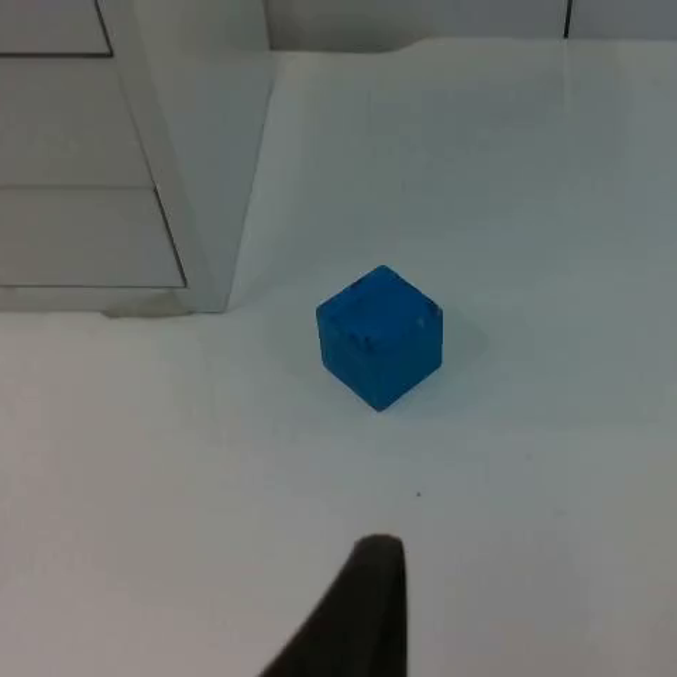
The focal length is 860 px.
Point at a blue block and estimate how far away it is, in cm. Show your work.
Position in the image: (380, 327)
Edges: (345, 289), (418, 383)
Span in the image = √((418 − 345)² + (383 − 289)²) = 119 px
Real span ≈ 6.7 cm
Depth = focal length × real span / span in the image = 860 × 6.7 / 119 = 48.4 cm
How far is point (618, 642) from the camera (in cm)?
39.5
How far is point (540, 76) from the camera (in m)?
0.694
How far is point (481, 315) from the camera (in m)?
0.526
